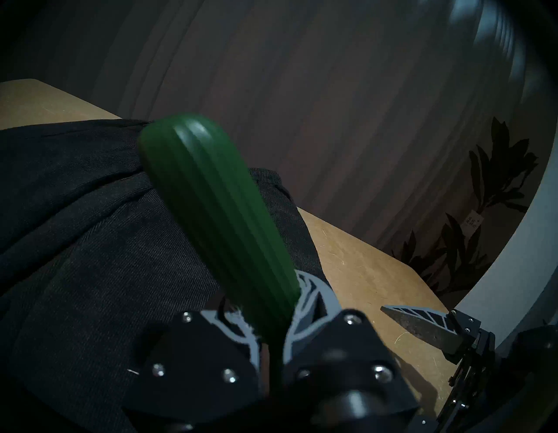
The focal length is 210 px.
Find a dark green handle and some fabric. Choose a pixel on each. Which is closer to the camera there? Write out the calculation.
Dark green handle: at (198, 172), depth ≈ 6.2 cm
Fabric: at (99, 266), depth ≈ 11.8 cm
Depths: 6.2 < 11.8
Closer: dark green handle
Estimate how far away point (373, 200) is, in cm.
114.9
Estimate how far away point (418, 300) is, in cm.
39.2
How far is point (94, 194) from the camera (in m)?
0.163
